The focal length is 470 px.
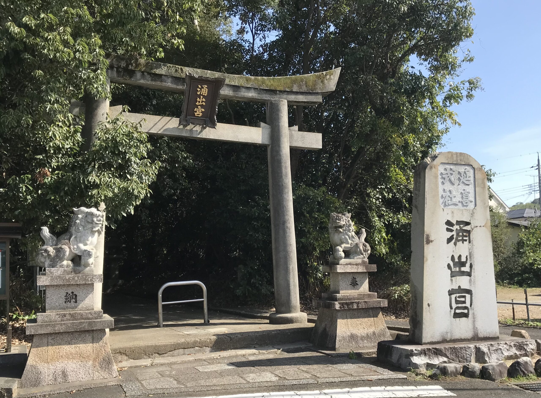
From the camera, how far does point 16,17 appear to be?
19.9 ft

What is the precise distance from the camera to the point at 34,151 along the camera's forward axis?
6.96m

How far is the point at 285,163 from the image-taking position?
8.84 meters

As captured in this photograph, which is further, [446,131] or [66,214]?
[446,131]

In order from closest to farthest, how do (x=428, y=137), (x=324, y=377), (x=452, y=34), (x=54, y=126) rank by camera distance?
(x=324, y=377) < (x=54, y=126) < (x=452, y=34) < (x=428, y=137)

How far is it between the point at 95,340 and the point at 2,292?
8.00 feet

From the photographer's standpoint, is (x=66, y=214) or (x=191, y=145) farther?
(x=191, y=145)

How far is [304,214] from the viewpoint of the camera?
11.1 metres

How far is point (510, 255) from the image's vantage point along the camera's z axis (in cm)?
2123

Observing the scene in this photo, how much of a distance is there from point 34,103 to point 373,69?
320 inches

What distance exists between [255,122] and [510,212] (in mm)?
35618

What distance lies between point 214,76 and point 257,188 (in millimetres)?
3861

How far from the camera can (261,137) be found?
8.81m

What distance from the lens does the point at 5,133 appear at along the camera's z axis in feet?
20.7

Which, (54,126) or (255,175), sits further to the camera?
(255,175)

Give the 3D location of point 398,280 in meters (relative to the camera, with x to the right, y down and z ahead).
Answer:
(3.37, 2.15, 12.27)

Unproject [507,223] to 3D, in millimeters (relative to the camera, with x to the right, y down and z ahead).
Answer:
(13286, 1349, 26109)

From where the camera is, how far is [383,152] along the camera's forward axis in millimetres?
12328

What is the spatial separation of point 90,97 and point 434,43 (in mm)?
8535

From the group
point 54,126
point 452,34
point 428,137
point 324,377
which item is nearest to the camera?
point 324,377

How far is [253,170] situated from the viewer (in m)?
11.7

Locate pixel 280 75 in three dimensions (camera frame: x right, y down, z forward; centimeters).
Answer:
(28, -336, 1275)

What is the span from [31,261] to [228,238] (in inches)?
186
